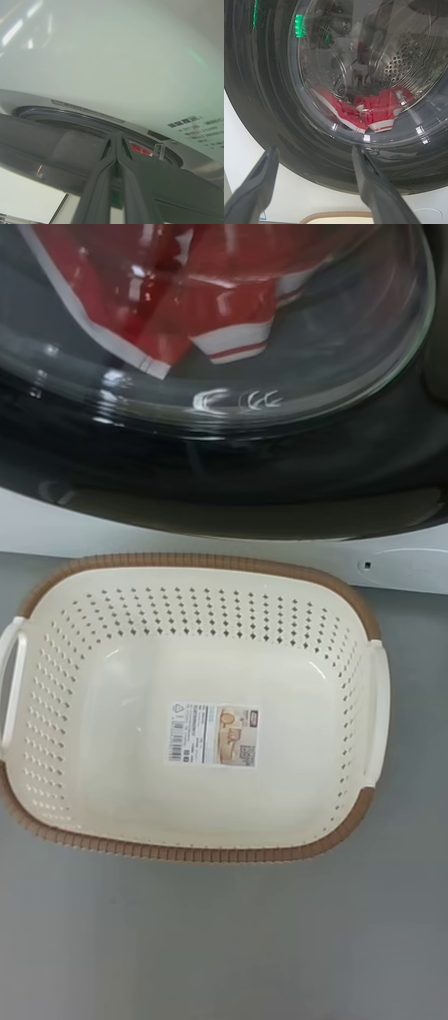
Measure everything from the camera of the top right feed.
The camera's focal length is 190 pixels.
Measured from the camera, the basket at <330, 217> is 38.7 cm away.
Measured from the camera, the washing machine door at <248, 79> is 23.3 cm away.
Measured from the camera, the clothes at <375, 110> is 35.7 cm away.
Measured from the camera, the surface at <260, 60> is 22.8 cm away.
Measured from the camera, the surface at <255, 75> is 23.3 cm away.
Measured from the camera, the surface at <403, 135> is 34.1 cm away.
